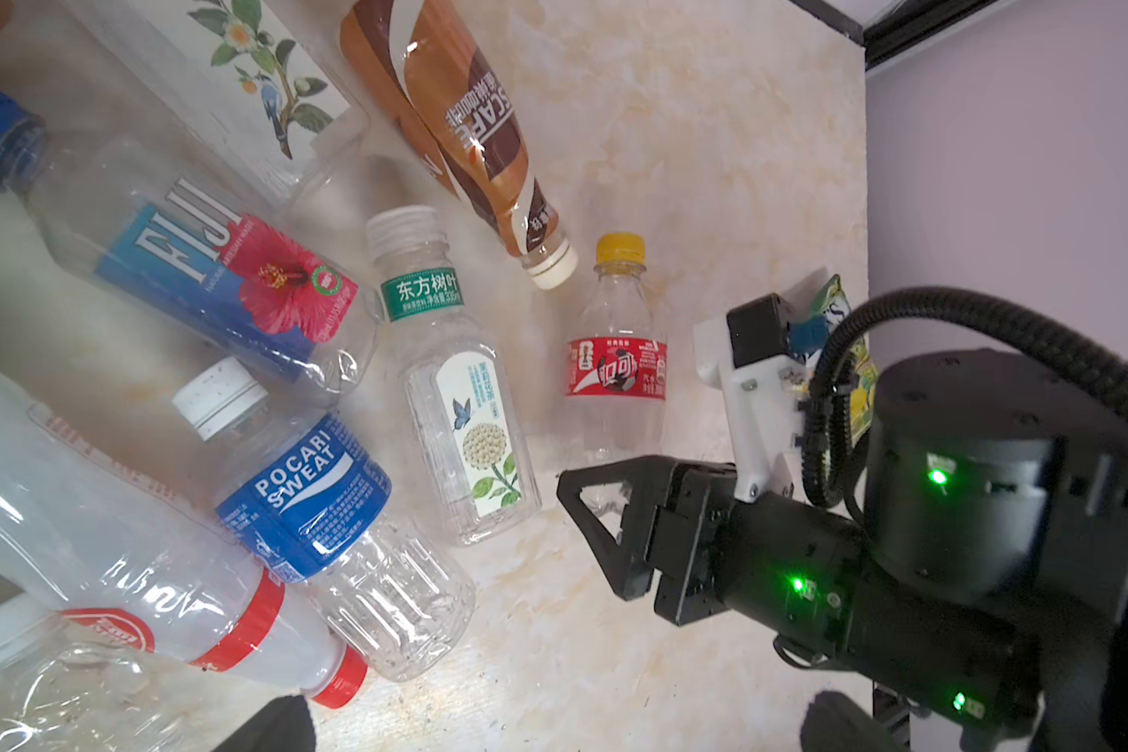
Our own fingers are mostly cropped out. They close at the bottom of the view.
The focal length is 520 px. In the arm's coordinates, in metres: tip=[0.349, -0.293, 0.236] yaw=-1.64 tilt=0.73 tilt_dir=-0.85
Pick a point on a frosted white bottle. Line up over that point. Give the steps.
Frosted white bottle: pixel (464, 420)
Spot straight below the gripper: (352, 562)
Error right in the image: about 0.053 m
Error up in the image: about 0.060 m
Image right, in the arm's axes = (cos(yaw), sin(yaw)) = (cos(-1.64), sin(-1.64)) = (-0.069, -0.998)
Image up, in the arm's axes = (-sin(yaw), cos(yaw)) = (0.998, -0.069)
Move = error right * image right + error up * image up = 0.053 * (-0.069, -0.998) + 0.060 * (0.998, -0.069) = (0.056, -0.057) m
New position = tip + move = (0.349, -0.293) + (0.056, -0.057) = (0.405, -0.350) m
Distance to move = sqrt(0.056^2 + (-0.057)^2) = 0.080 m
Already lined up (within 0.02 m)? 0.080 >= 0.02, so no
